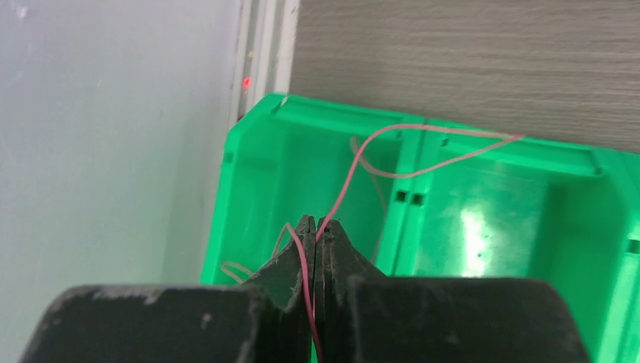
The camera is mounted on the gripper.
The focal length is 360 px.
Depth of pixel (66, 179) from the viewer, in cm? Roughly 20.7 centimetres from the viewpoint.
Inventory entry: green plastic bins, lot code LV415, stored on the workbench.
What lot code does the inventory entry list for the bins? Lot code LV415
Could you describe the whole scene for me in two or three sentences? Two bright green open containers sit side by side on a greyish-brown surface with a wood-like grain, next to a pale grey panel. A thin pink strand loops over them, and black gripper fingers reach in from the bottom of the view.
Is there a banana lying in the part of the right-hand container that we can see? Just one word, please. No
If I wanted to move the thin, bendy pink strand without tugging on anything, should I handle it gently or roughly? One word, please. Gently
